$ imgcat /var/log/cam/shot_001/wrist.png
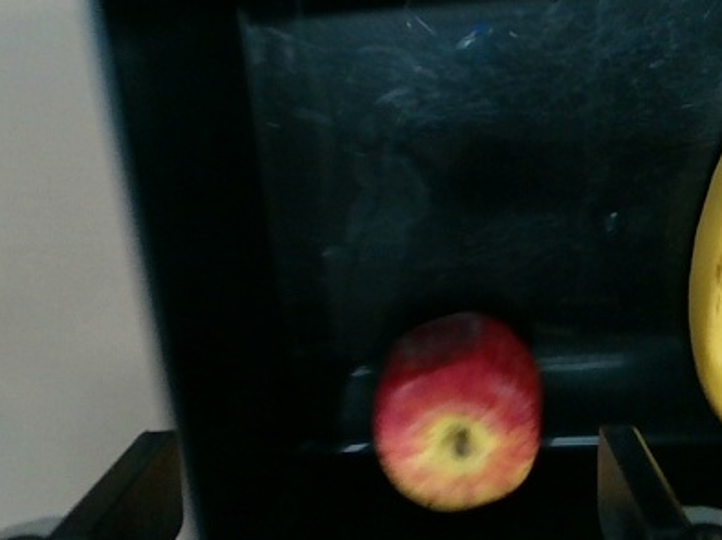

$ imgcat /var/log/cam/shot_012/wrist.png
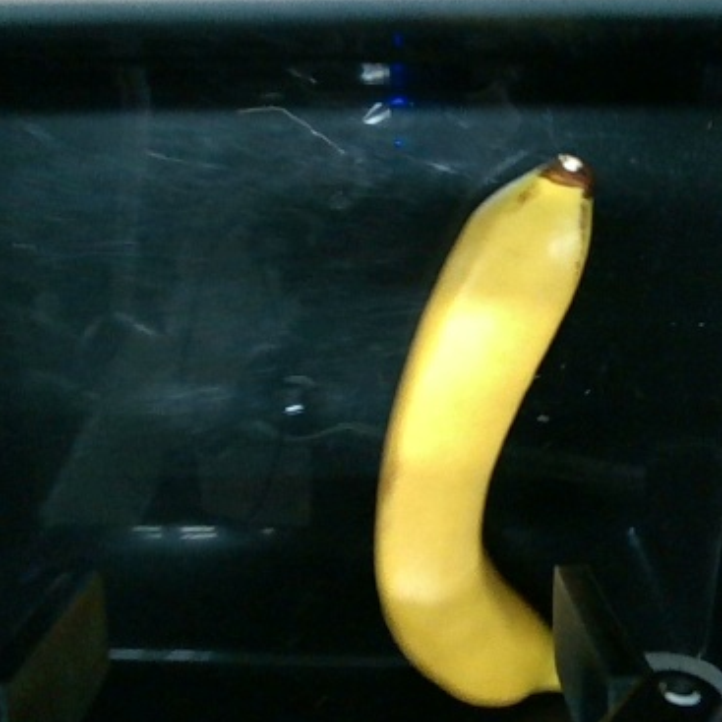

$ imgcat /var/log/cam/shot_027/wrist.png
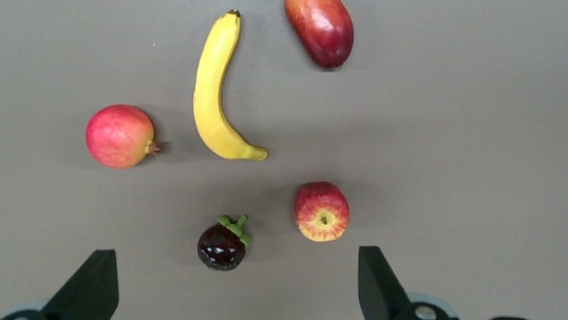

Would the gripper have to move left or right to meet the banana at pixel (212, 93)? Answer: left
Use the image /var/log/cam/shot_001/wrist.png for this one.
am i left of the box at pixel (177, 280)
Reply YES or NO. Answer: NO
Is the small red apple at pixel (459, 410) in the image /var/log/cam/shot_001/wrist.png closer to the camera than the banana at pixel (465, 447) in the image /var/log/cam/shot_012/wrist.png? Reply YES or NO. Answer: NO
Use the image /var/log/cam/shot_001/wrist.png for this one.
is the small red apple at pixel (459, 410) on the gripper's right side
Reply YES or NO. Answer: YES
